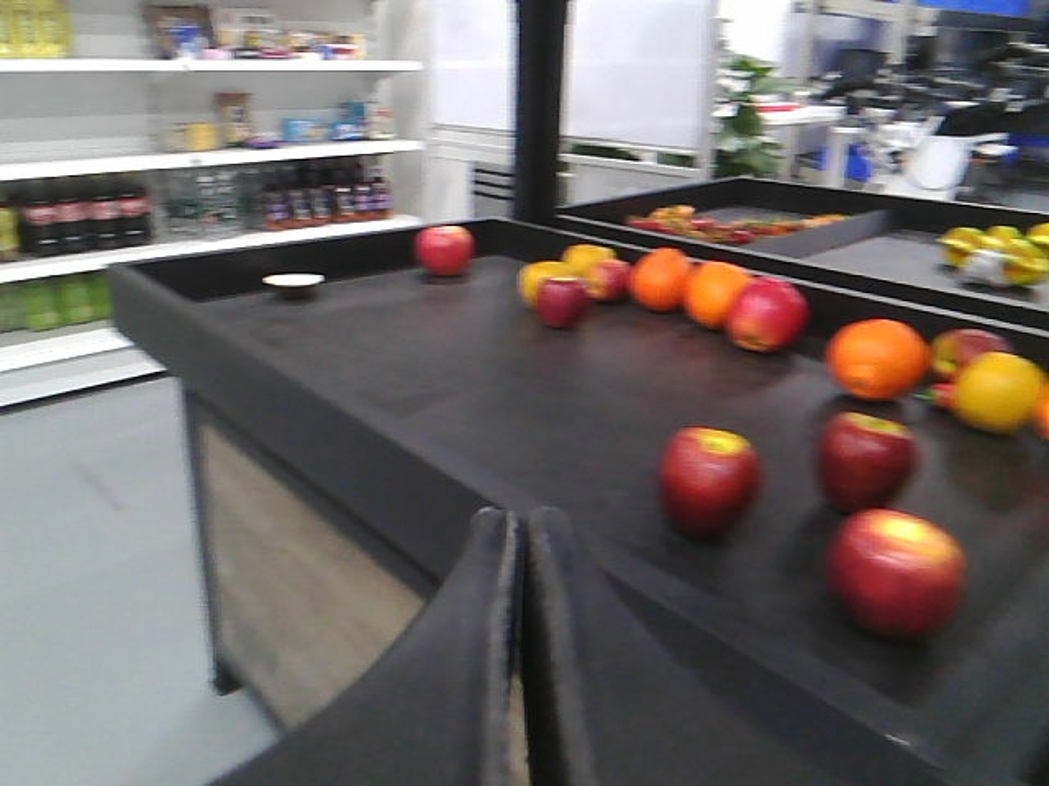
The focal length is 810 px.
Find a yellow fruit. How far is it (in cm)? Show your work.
Position in the image: (1000, 385)
Edges: (984, 429), (1009, 354)
Size in pixels = √((1009 − 984)² + (429 − 354)²) = 79 px
Physical size ≈ 7.8 cm
Distance from the camera = focal length × physical size / size in pixels = 810 × 7.8 / 79 = 80.0 cm
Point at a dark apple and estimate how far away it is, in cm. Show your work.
Position in the image: (443, 249)
Edges: (415, 251), (472, 251)
Size in pixels = 472 − 415 = 57 px
Physical size ≈ 9.9 cm
Distance from the camera = focal length × physical size / size in pixels = 810 × 9.9 / 57 = 140.7 cm
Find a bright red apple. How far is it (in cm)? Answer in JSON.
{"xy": [864, 454], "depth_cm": 64.0}
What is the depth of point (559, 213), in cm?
160.8
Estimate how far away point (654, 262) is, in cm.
121.0
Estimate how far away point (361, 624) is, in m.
0.902
